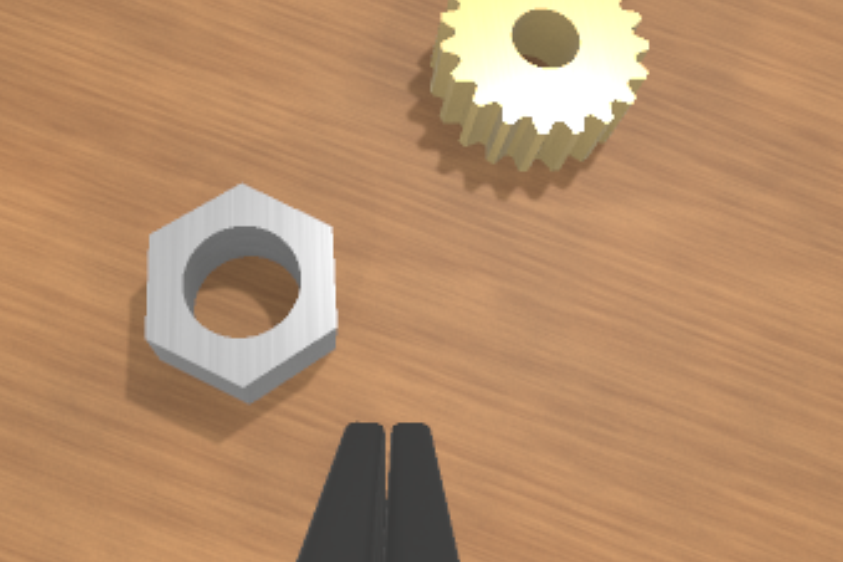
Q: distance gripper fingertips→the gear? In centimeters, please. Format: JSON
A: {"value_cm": 14.7}
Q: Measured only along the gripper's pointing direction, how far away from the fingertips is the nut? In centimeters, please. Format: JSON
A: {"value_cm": 8.8}
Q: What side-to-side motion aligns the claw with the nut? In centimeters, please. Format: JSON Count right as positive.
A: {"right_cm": -4.2}
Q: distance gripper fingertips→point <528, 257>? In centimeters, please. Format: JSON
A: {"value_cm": 11.5}
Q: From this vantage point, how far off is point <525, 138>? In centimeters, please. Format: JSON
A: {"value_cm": 21.6}
